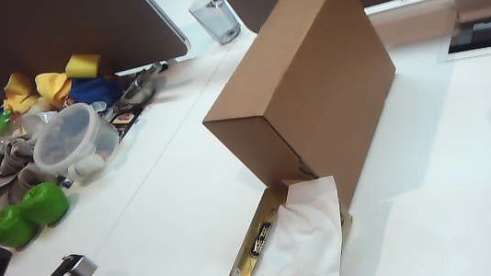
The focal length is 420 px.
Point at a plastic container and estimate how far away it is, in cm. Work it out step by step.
Pixel: (70, 150)
Endpoints: (49, 173), (100, 116)
Size in the image = √((100 − 49)² + (173 − 116)²) = 76 px
Real size ≈ 15.5 cm
Distance from the camera = focal length × real size / size in the image = 420 × 15.5 / 76 = 85.7 cm
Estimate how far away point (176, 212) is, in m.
0.66
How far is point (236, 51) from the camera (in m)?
0.95
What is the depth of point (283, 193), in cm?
47.4
